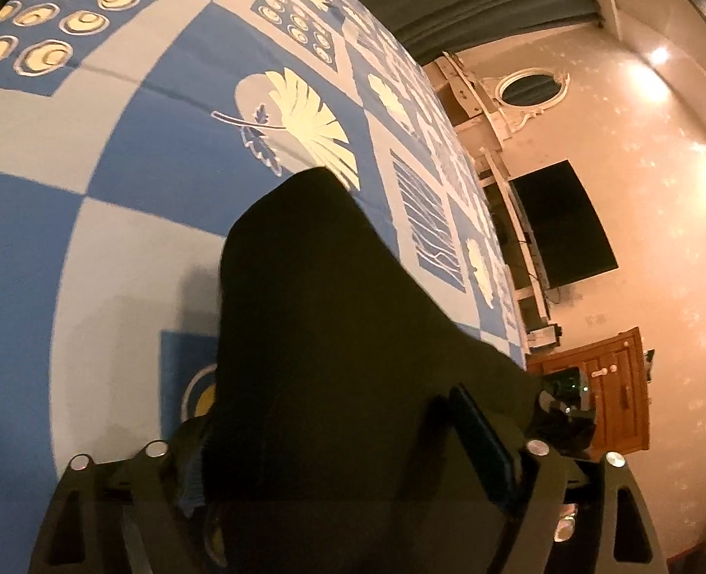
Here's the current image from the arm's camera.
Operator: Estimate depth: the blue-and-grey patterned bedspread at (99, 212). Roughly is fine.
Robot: 8 centimetres
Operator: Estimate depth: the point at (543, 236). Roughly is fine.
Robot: 165 centimetres
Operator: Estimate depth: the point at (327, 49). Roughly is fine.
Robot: 32 centimetres
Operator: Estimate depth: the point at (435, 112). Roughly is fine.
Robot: 88 centimetres
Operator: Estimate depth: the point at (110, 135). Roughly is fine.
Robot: 9 centimetres
